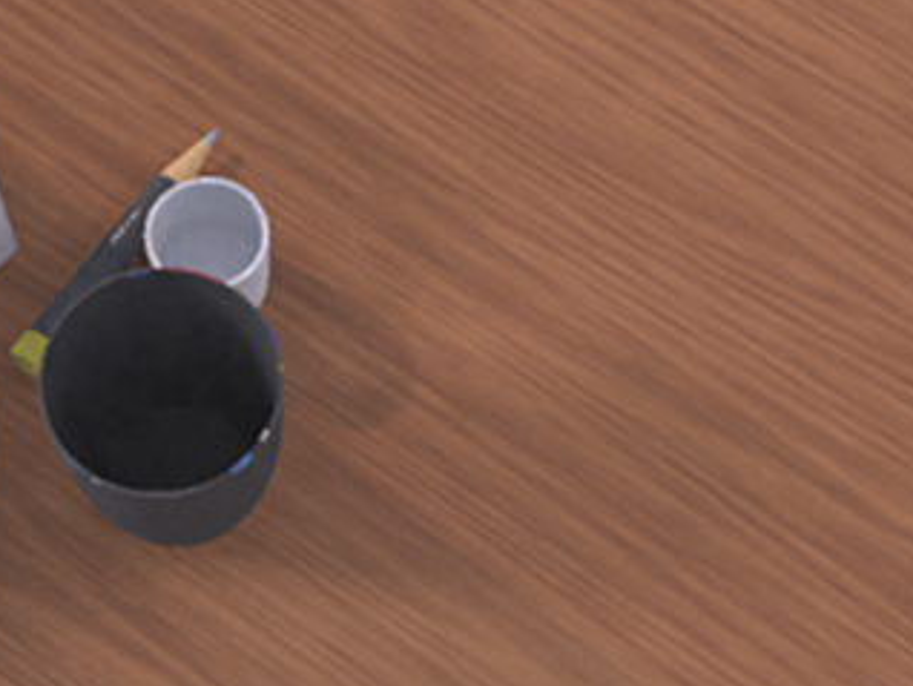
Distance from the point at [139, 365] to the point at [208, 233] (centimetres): 9
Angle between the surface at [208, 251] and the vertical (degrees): 90
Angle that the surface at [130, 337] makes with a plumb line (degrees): 5
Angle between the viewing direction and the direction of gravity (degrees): 22
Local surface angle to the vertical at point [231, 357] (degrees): 7
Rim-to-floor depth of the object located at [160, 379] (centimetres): 12
